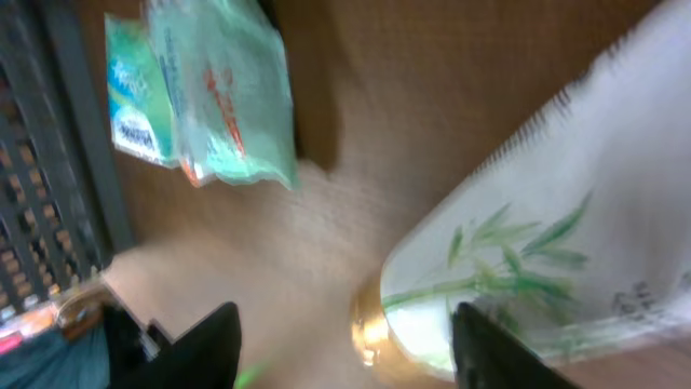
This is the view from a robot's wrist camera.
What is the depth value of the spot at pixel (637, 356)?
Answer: 11.5 cm.
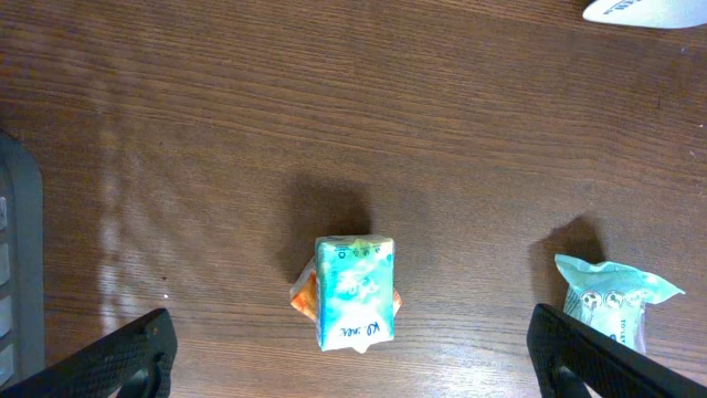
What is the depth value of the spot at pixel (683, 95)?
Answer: 27.0 cm.
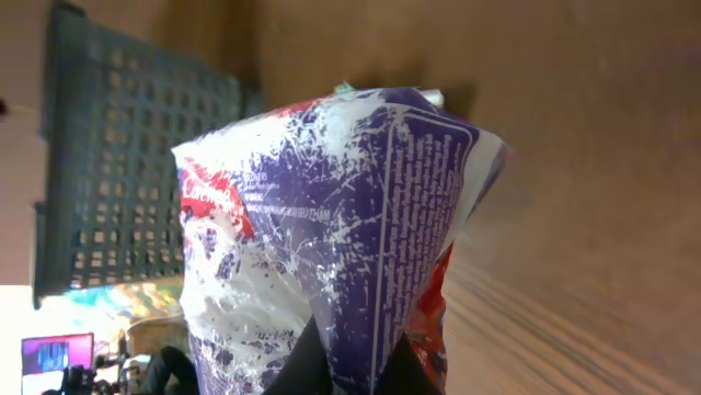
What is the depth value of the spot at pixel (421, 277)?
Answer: 7.0 cm.
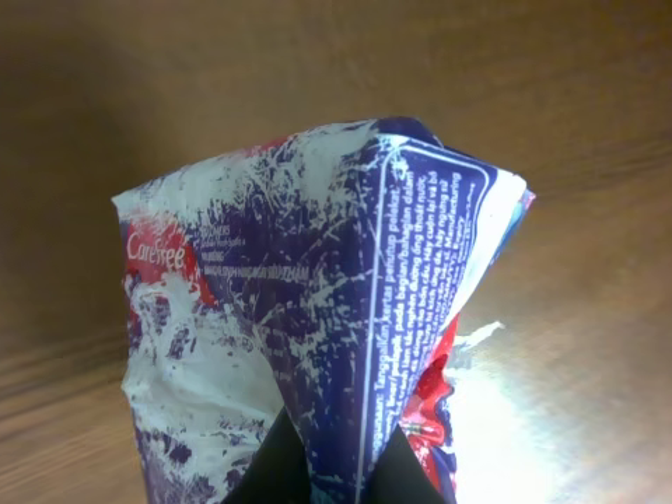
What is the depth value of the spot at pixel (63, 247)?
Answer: 21.6 cm.
